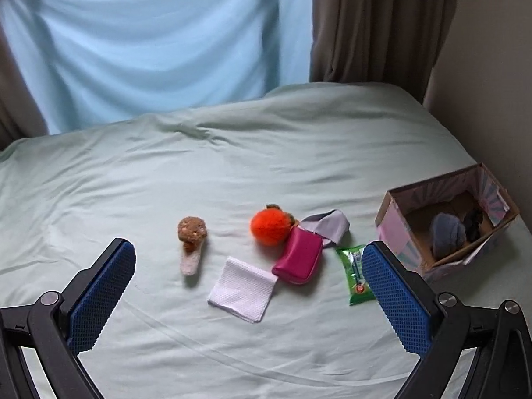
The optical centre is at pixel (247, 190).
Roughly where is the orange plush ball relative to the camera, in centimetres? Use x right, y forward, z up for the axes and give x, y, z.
[3.6, 47.9, -10.9]
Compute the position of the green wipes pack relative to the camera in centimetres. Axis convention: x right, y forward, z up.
[18.7, 46.2, -16.9]
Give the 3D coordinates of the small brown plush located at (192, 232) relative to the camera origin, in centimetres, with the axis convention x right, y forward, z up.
[-10.8, 48.7, -12.4]
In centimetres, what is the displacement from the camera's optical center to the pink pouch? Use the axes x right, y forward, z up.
[8.5, 44.3, -16.3]
